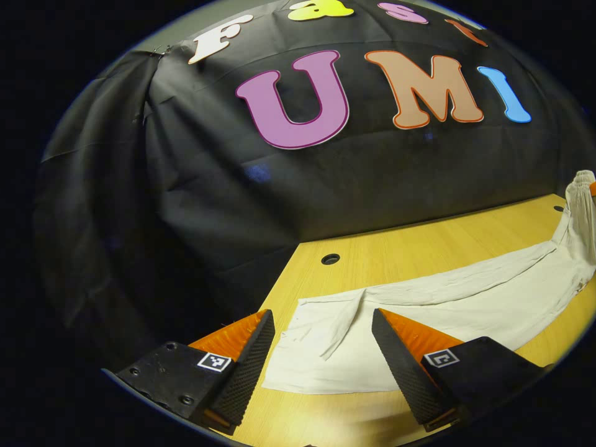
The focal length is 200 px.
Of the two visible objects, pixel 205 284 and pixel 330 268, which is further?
pixel 205 284

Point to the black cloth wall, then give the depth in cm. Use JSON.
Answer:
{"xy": [206, 205], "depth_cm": 58.3}

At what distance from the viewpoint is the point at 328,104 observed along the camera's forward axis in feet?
1.37

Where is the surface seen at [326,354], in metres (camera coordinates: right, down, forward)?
(0.035, 0.218, 0.231)

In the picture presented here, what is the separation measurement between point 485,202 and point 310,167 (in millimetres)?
570

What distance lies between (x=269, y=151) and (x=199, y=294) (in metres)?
0.60

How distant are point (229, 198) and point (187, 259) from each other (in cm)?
30.8

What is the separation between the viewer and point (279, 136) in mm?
480

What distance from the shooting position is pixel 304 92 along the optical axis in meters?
0.41

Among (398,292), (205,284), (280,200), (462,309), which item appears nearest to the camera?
(462,309)

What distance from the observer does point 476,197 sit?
1.391ft

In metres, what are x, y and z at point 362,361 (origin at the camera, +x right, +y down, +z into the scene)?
(0.079, 0.212, 0.195)

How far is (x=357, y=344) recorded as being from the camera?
8.99 inches

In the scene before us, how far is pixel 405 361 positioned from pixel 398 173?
51.6cm

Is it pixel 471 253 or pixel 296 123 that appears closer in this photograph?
pixel 471 253

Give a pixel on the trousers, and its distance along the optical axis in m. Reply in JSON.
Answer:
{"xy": [454, 298], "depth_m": 0.222}

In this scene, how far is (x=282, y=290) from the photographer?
17.28 inches

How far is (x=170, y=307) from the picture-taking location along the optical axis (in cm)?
50.7

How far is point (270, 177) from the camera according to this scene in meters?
0.55
